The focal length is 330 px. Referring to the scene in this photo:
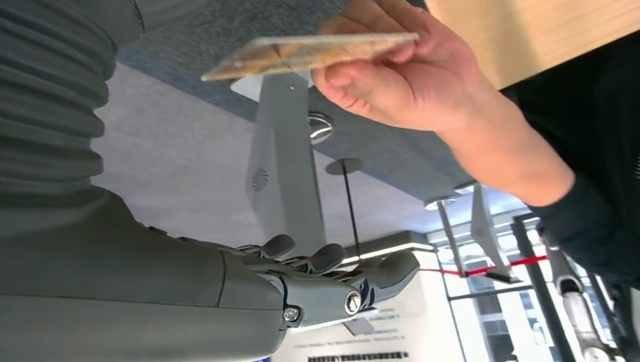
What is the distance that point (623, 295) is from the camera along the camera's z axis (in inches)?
53.49

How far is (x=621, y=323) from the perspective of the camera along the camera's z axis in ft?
4.48

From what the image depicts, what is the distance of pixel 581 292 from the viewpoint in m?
1.45

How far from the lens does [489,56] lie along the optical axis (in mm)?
394

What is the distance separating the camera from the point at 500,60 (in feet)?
1.33
